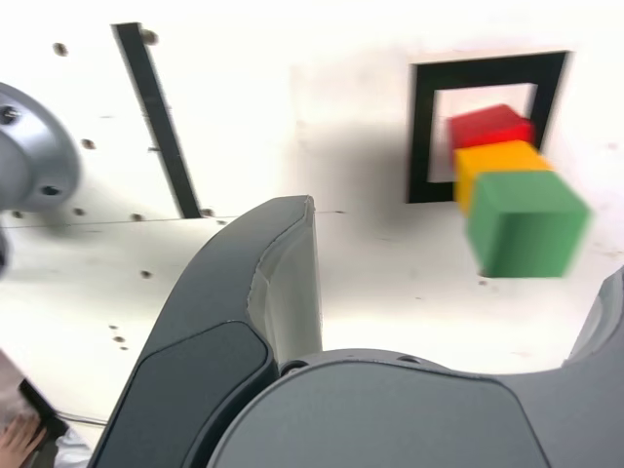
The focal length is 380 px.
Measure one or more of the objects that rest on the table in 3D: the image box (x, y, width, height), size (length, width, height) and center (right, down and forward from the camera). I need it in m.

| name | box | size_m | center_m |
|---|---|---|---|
| red cube | [448, 104, 86, 52] | [0.045, 0.014, 0.041] | [0.112, -0.070, 0.247] |

